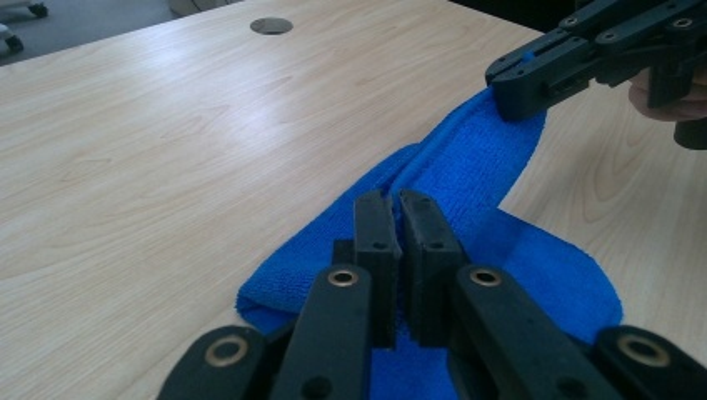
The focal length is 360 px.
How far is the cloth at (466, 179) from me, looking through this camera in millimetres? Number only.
145
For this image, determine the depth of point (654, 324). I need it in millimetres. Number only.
197
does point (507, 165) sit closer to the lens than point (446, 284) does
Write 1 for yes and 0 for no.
0
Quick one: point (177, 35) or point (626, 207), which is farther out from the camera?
point (177, 35)
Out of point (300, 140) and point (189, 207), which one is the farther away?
point (300, 140)
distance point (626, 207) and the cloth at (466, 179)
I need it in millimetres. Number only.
188
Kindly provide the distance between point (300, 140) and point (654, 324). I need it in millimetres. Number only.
251
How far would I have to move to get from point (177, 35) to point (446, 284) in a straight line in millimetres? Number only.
426
